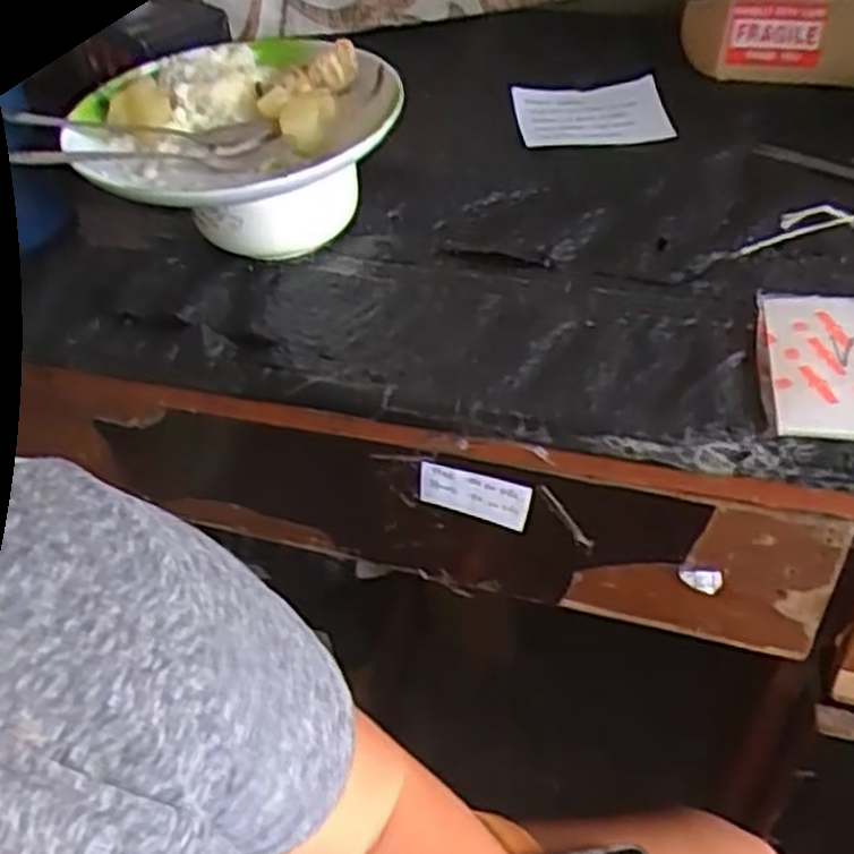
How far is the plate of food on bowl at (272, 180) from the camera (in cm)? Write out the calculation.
Opposite edges: (60, 132), (389, 132)
Physical size ≈ 22.5 cm
Size in pixels = 389 - 60 = 329 px
Focal length ≈ 900 px
Depth = focal length · physical size / size in pixels = 900 · 22.5 / 329 = 61.6 cm
